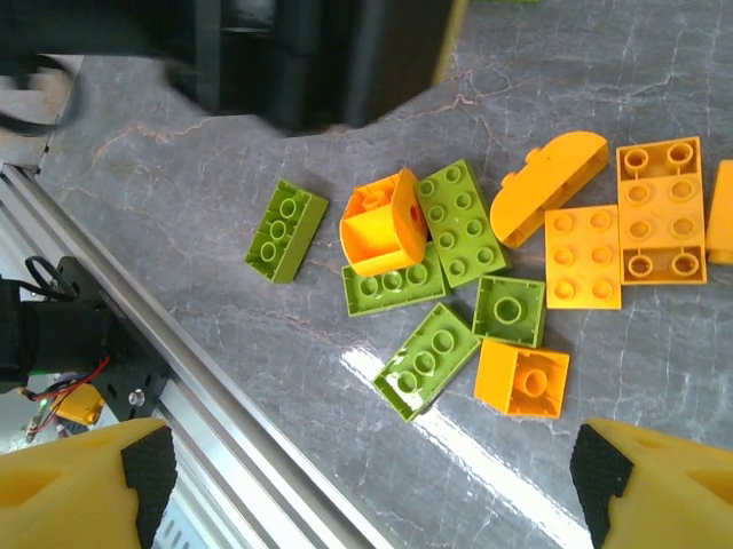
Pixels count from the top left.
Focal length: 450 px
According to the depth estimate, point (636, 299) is 8.3 in from the camera.
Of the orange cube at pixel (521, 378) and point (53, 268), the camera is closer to the orange cube at pixel (521, 378).
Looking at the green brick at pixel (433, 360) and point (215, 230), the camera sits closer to the green brick at pixel (433, 360).
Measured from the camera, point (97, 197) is 17.7 in away.
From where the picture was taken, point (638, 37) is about 8.7 in away.
